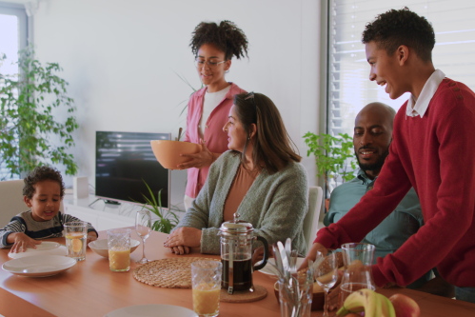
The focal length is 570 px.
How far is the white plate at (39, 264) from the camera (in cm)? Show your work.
Edges: (1, 266), (73, 266)
Physical size ≈ 22.4 cm
Size in the image = 73 - 1 = 72 px
Depth = focal length · physical size / size in the image = 570 · 22.4 / 72 = 177.3 cm
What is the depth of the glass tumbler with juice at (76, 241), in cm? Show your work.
Edges: (77, 221), (77, 261)
Physical size ≈ 13.4 cm
Size in the image = 261 - 221 = 40 px
Depth = focal length · physical size / size in the image = 570 · 13.4 / 40 = 190.9 cm
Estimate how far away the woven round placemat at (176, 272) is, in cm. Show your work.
Edges: (133, 276), (219, 260)
Physical size ≈ 26.7 cm
Size in the image = √((219 - 133)² + (276 - 260)²) = 87 px
Depth = focal length · physical size / size in the image = 570 · 26.7 / 87 = 174.9 cm
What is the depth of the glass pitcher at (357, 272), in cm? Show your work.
Edges: (343, 244), (343, 302)
Physical size ≈ 12.3 cm
Size in the image = 302 - 244 = 58 px
Depth = focal length · physical size / size in the image = 570 · 12.3 / 58 = 120.9 cm
